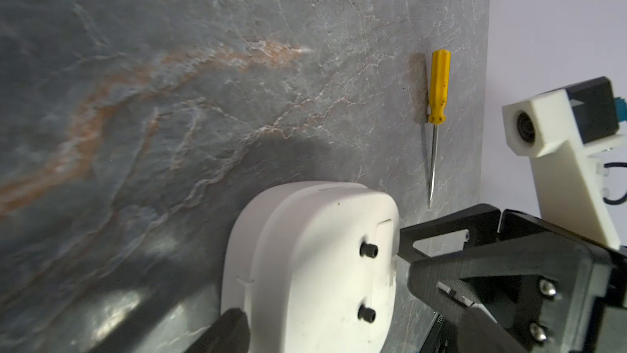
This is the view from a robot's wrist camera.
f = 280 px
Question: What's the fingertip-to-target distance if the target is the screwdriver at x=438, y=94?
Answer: About 9.2in.

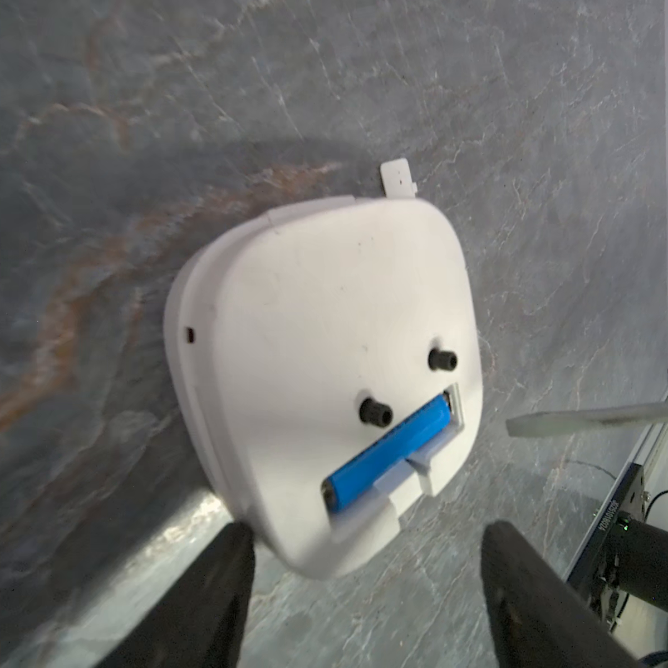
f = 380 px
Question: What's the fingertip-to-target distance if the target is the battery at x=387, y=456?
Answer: About 0.9in.

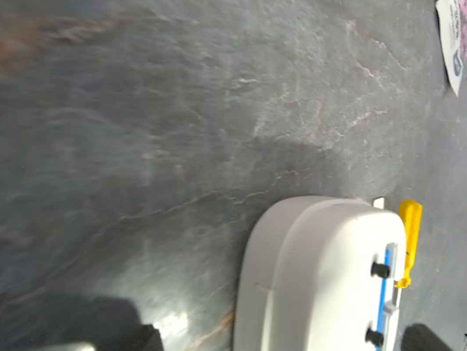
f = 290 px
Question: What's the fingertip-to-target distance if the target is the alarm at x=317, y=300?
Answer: About 0.8in.

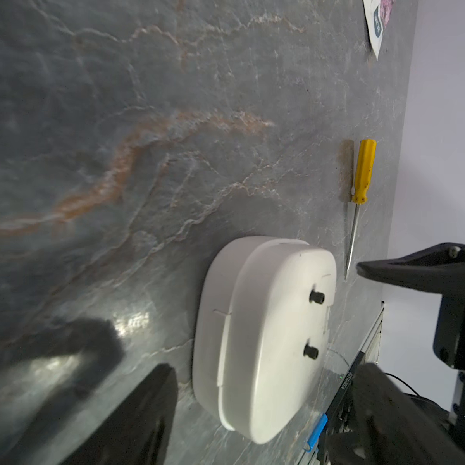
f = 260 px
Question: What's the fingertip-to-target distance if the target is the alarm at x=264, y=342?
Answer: About 0.6in.

